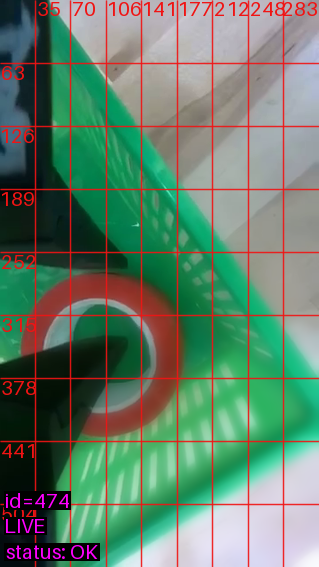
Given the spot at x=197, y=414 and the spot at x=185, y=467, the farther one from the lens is the spot at x=197, y=414.
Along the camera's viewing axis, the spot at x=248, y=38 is 4.9 inches out.
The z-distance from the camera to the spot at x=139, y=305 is 4.3 inches.
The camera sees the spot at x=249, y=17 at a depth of 4.9 inches.
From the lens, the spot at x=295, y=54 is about 4.9 inches away.
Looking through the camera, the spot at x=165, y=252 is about 5.1 inches away.
